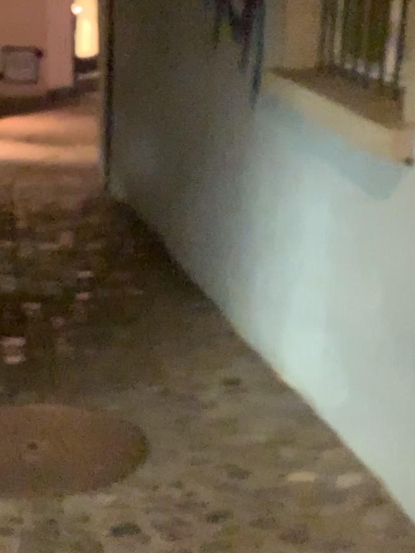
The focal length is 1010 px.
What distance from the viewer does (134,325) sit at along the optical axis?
436cm

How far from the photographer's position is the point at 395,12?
2904mm

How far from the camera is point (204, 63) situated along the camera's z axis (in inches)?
195

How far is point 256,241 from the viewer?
4226mm

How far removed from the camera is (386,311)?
9.57ft

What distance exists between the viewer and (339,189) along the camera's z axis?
3.34m

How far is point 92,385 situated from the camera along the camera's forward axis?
368 cm

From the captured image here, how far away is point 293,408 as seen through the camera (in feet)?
11.4

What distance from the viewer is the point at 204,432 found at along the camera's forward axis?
328 centimetres
